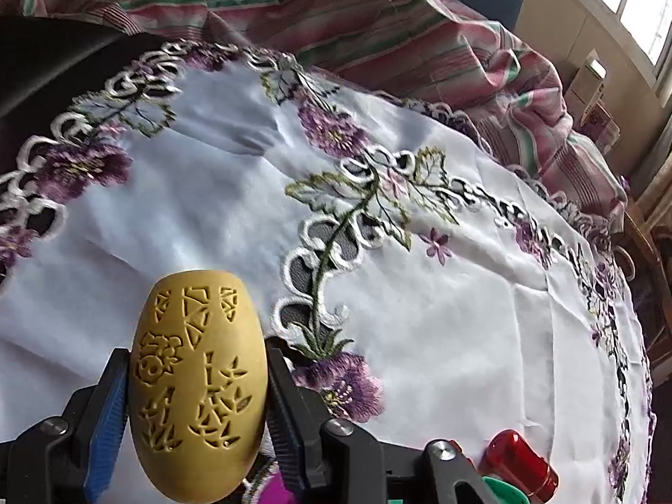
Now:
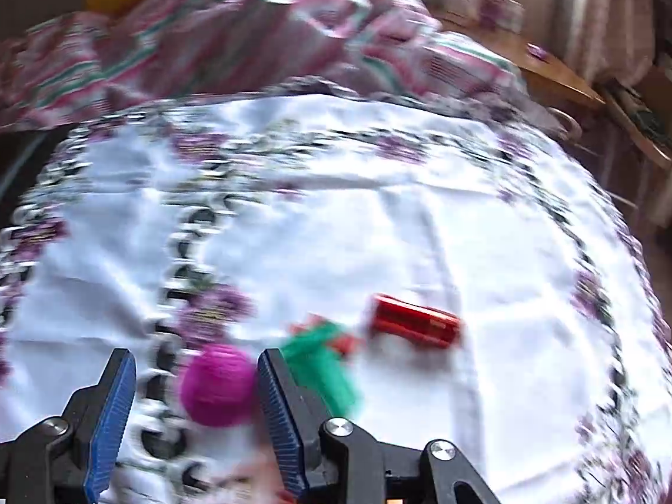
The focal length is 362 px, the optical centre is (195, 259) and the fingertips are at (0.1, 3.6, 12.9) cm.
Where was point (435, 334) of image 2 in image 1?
[538, 491]
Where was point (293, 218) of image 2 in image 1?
[437, 285]
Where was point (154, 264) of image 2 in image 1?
[256, 282]
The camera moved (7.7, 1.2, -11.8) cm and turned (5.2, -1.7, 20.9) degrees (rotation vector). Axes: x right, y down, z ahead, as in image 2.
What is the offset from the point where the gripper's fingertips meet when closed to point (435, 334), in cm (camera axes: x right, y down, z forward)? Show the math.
In image 1: (538, 491)
Lens distortion: too large to triangulate
Estimated depth ≈ 20.7 cm
Right of the camera ≈ 16.6 cm
Down from the camera ≈ 5.2 cm
Offset = (right, down, depth) − fingertips = (16.6, 5.2, 20.7) − (0.1, 3.6, 12.9) = (16.5, 1.6, 7.8) cm
Is that point where the fingertips would close? no
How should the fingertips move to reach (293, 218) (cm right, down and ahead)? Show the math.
In image 1: (437, 285)
Lens distortion: too large to triangulate
Estimated depth ≈ 31.1 cm
Right of the camera ≈ 8.6 cm
Down from the camera ≈ -3.6 cm
Offset = (right, down, depth) − fingertips = (8.6, -3.6, 31.1) − (0.1, 3.6, 12.9) = (8.5, -7.2, 18.2) cm
Is that point where the fingertips would close? no
